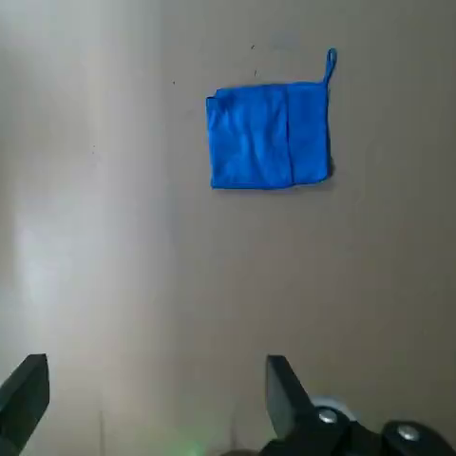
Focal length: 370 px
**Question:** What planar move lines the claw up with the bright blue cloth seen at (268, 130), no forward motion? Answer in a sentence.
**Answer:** For the TCP to aim directly at the bright blue cloth, the required in-plane correction is 13.5 centimetres to the right and 15.3 centimetres up.

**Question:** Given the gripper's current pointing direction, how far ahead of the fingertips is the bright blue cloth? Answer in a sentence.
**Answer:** Measured along the approach axis, the fingertips are short of the bright blue cloth by 39.6 centimetres.

